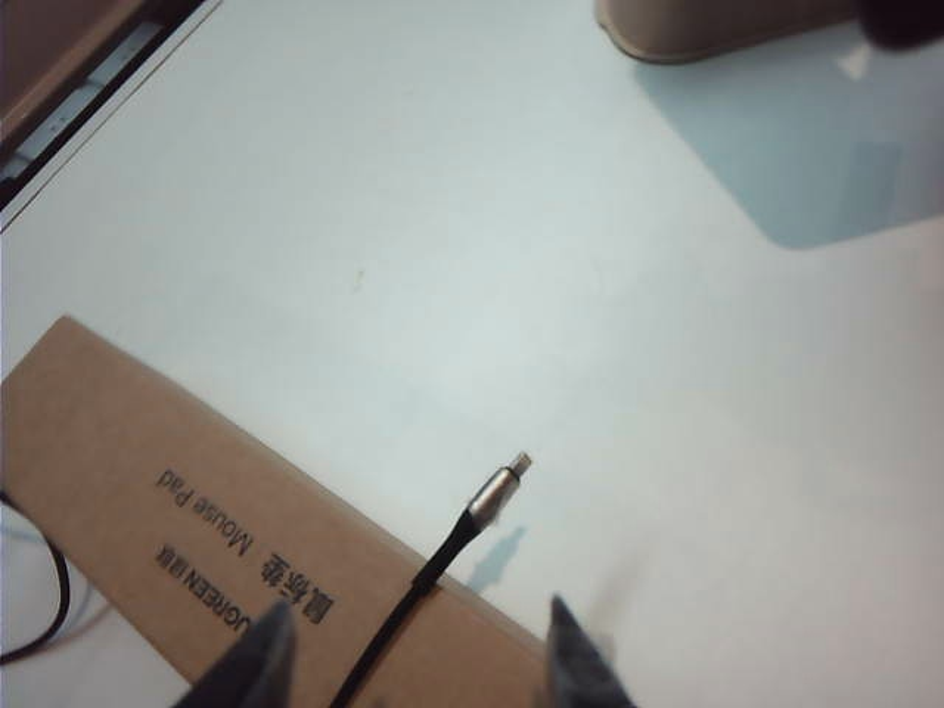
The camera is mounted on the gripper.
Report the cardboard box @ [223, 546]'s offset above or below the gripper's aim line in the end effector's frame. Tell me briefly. It's 3.3 in down in the gripper's frame.
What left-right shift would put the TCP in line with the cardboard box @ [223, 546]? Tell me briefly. 3.1 in to the left, approximately.
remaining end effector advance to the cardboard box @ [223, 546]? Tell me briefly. Something like 3.9 in.
